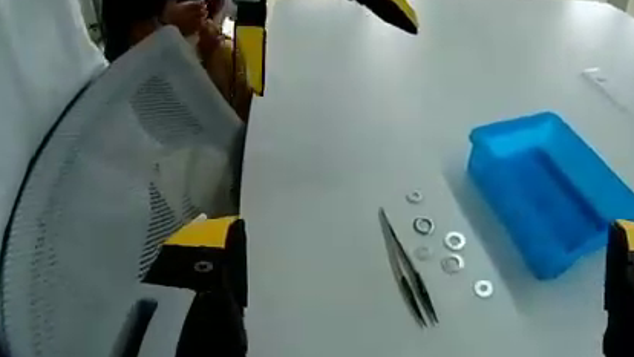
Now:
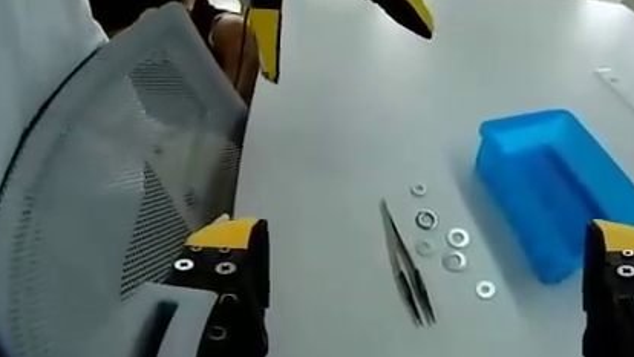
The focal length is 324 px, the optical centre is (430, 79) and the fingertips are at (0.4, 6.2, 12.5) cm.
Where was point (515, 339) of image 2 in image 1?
[516, 337]
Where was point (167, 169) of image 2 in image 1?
[168, 186]
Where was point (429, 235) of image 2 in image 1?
[427, 239]
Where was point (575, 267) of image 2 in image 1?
[570, 263]
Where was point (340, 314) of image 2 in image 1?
[345, 321]
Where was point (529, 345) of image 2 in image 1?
[531, 341]
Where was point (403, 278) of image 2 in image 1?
[405, 282]
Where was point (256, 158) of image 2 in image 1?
[255, 175]
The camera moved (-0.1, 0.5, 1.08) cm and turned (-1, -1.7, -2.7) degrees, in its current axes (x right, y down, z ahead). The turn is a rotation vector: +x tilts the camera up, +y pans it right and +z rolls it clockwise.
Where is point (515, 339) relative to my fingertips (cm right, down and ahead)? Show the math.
Match in image 1: (516, 337)
Lens distortion: too large to triangulate
Depth: about 17.9 cm
Right of the camera: about 6.4 cm
Down from the camera: about 19.5 cm
Offset = (right, down, depth) - fingertips = (6.4, 19.5, 17.9) - (0.4, 6.2, 12.5) = (6.0, 13.3, 5.4) cm
Between the fingers? no
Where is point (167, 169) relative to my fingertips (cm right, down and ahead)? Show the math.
Match in image 1: (168, 186)
Lens distortion: too large to triangulate
Depth: about 21.0 cm
Right of the camera: about -23.4 cm
Down from the camera: about 8.0 cm
Offset = (right, down, depth) - fingertips = (-23.4, 8.0, 21.0) - (0.4, 6.2, 12.5) = (-23.8, 1.8, 8.5) cm
Between the fingers? no
